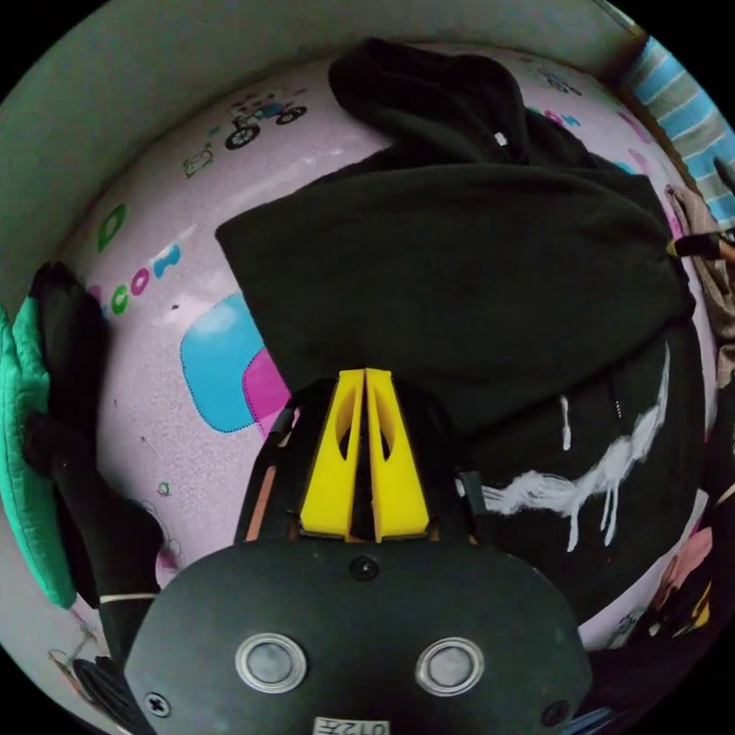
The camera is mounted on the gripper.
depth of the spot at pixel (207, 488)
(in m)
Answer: 0.224 m.
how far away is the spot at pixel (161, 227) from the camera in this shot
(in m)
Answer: 0.244 m.
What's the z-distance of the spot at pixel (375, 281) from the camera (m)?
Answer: 0.191 m.
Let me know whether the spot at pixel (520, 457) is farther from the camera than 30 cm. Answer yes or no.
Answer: No.
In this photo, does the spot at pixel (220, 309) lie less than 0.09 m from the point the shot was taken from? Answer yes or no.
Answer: No.
